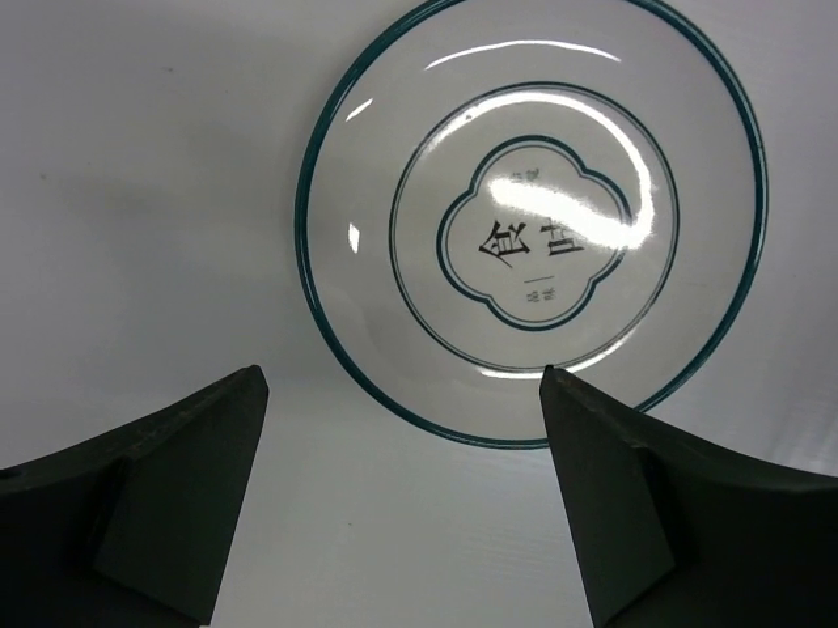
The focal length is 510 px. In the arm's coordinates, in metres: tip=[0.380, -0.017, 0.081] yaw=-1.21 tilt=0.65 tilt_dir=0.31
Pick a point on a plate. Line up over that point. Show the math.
Plate: at (530, 216)
Where the gripper would land: (402, 322)
Offset right in the image ≈ 0.053 m
Offset up in the image ≈ 0.044 m
Image right, in the arm's axes = (cos(yaw), sin(yaw)) = (cos(-1.21), sin(-1.21)) = (0.353, -0.936)
Image up, in the arm's axes = (-sin(yaw), cos(yaw)) = (0.936, 0.353)
Move = offset right × image right + offset up × image up = 0.053 × (0.353, -0.936) + 0.044 × (0.936, 0.353) = (0.060, -0.034) m
Goal = tip + move = (0.380, -0.017) + (0.060, -0.034) = (0.440, -0.051) m
Length of the move = √(0.060² + (-0.034)²) = 0.069 m
Lined up before moving (within 0.02 m)? 0.069 ≥ 0.02, so no
